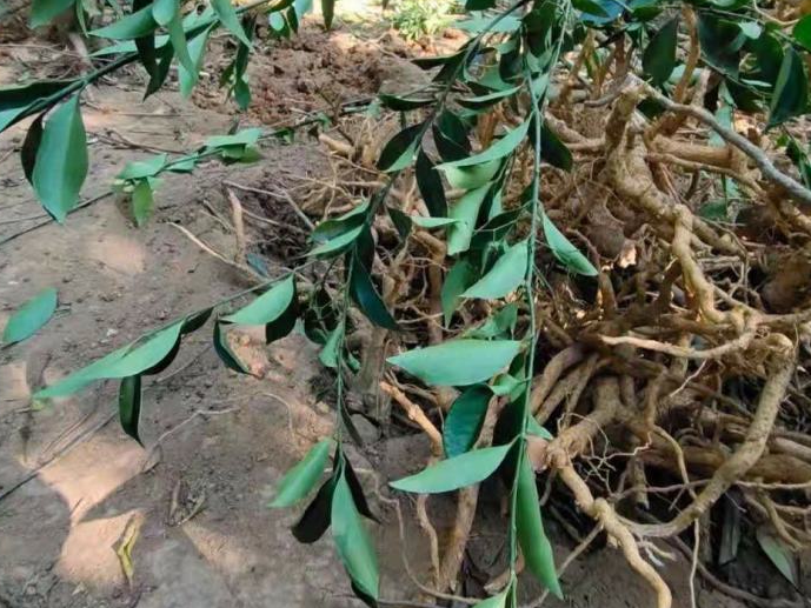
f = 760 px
What is the depth value of the dark green glossy leaf at pixel x=533, y=529? Answer in a sentence.
Judging by eye, the dark green glossy leaf at pixel x=533, y=529 is 0.422 metres from the camera.
